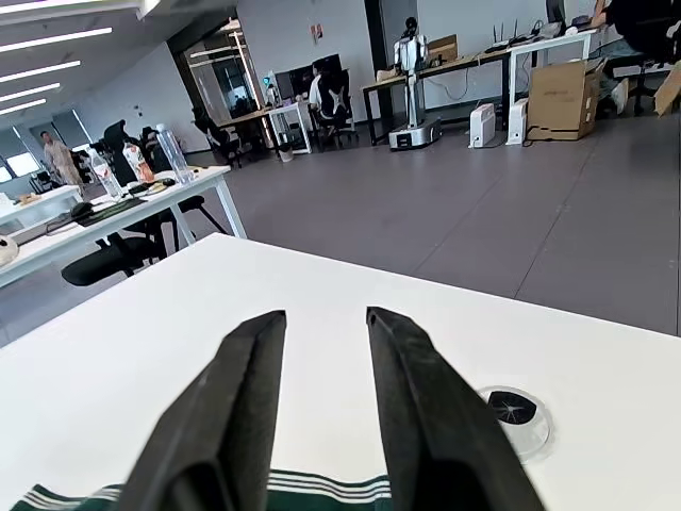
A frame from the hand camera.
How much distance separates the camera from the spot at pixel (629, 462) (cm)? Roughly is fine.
18
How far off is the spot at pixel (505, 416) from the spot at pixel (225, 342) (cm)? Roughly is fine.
21
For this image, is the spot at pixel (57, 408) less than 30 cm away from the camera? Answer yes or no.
no
